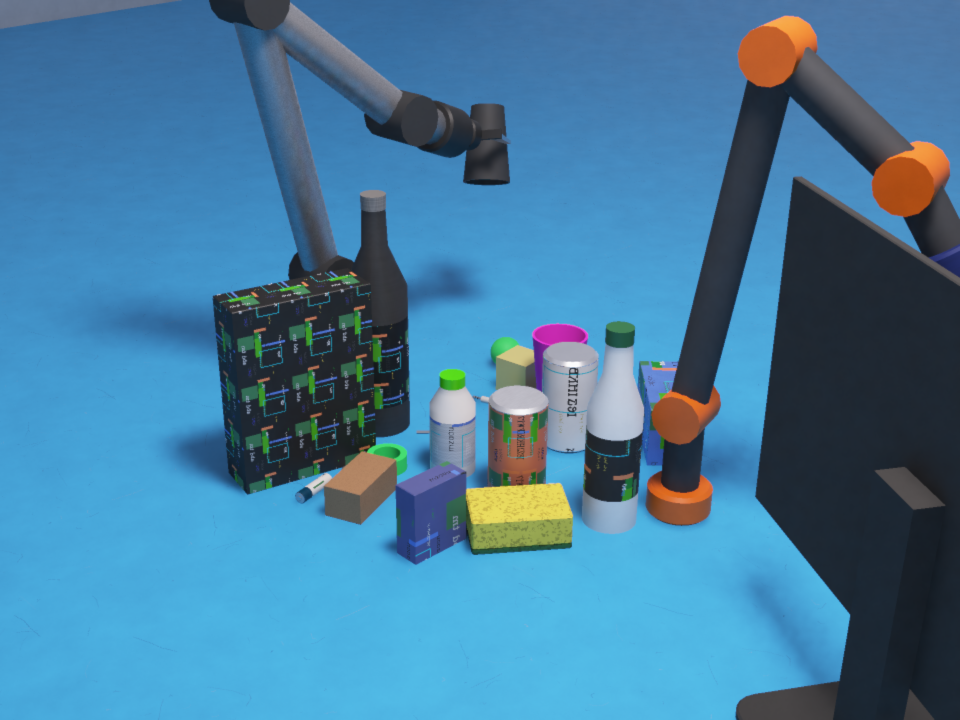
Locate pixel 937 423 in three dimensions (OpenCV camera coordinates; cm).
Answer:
(32.2, 4.5, 87.2)

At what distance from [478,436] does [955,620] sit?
0.748 meters

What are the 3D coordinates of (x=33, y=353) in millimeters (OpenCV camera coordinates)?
(-629, -9, 1744)

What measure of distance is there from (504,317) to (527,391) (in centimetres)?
50.6

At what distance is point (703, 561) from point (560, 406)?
27.1cm

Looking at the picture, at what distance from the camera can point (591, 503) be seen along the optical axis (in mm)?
1334

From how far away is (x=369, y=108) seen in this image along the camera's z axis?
1.473 meters

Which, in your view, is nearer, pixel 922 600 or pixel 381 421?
pixel 922 600

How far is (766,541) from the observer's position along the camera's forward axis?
1328 millimetres

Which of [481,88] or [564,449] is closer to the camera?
[564,449]

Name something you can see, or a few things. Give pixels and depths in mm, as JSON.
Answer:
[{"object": "can", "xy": [517, 437], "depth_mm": 1346}, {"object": "cup", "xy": [488, 152], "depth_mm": 1690}]

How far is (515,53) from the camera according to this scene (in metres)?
3.647

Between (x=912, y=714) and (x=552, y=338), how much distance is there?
0.679 meters

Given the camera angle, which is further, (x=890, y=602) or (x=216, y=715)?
(x=216, y=715)

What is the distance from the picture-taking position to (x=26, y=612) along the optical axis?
3.958 ft

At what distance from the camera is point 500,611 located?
3.980ft

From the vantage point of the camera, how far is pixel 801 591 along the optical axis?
1247mm

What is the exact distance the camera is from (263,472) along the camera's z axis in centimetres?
140.5
